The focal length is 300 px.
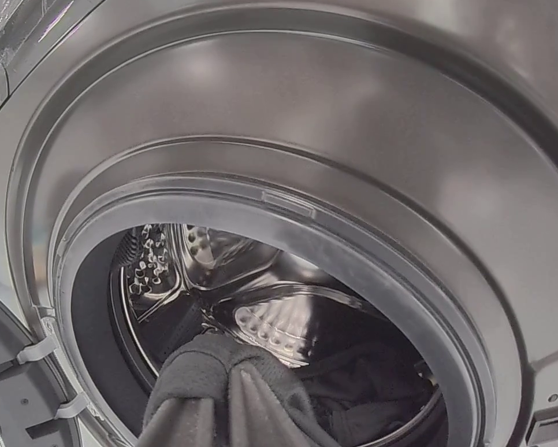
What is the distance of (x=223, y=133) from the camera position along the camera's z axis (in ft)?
0.388

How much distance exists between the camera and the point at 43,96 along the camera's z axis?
0.133m

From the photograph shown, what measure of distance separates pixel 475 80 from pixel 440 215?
1.78 inches

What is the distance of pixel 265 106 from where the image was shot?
10.8 centimetres

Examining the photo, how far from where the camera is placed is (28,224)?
19.1 centimetres

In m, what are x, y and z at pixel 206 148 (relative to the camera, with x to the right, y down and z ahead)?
(-0.030, -0.032, 0.124)

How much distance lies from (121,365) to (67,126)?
0.847 ft

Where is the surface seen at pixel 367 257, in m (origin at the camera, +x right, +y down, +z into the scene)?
(0.033, 0.013, 0.113)

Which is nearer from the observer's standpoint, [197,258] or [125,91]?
[125,91]

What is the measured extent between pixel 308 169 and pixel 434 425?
22.6 centimetres

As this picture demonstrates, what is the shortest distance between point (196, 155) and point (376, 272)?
88 mm

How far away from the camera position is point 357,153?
104mm

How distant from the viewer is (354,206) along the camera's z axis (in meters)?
0.112

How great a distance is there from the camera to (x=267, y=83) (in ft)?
0.339

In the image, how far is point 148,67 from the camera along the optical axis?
0.114 metres

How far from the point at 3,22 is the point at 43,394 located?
33.1cm

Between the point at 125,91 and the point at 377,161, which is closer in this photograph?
the point at 377,161

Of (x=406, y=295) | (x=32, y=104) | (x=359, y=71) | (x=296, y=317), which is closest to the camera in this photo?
(x=359, y=71)

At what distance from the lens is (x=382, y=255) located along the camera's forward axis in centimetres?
11.2

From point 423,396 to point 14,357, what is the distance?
420 mm

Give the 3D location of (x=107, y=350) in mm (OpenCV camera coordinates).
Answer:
(-171, 136, 265)

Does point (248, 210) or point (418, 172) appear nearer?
point (418, 172)

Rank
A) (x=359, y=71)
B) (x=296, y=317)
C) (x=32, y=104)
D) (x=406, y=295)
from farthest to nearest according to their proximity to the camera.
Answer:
(x=296, y=317) > (x=32, y=104) > (x=406, y=295) > (x=359, y=71)
